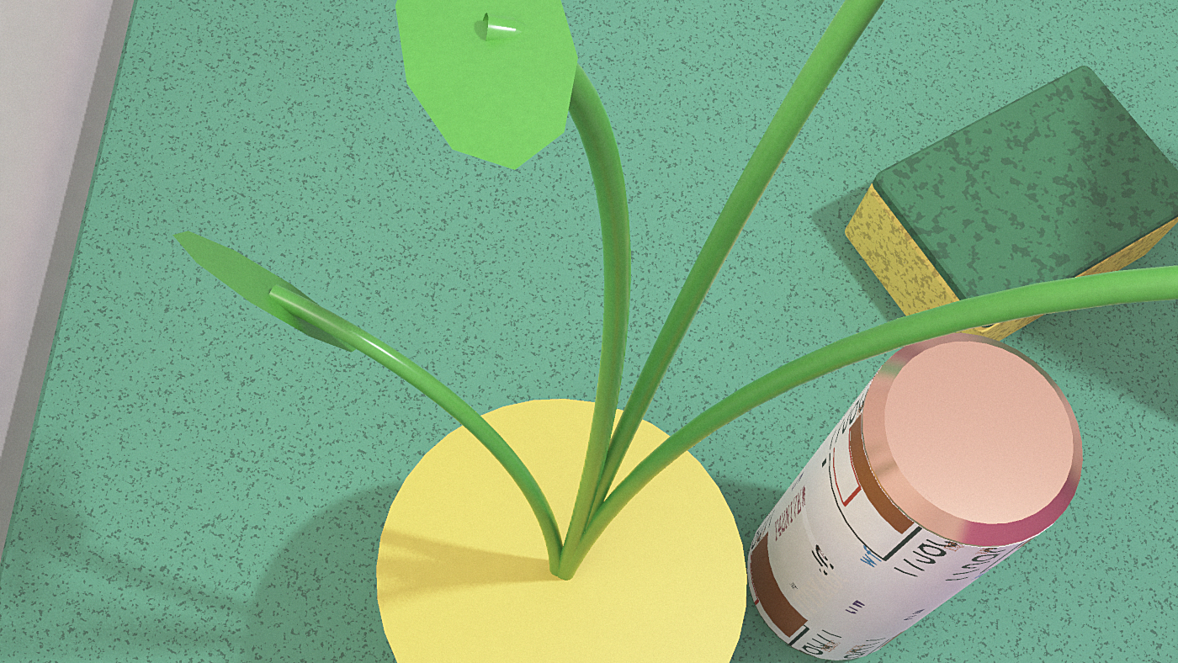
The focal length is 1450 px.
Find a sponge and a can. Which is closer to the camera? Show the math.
Sponge: at (1018, 201), depth ≈ 47.5 cm
Can: at (915, 495), depth ≈ 32.8 cm
Compare the depths: 32.8 < 47.5
Answer: can
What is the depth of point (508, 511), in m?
0.367
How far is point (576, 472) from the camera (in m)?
0.373
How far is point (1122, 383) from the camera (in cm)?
49.8
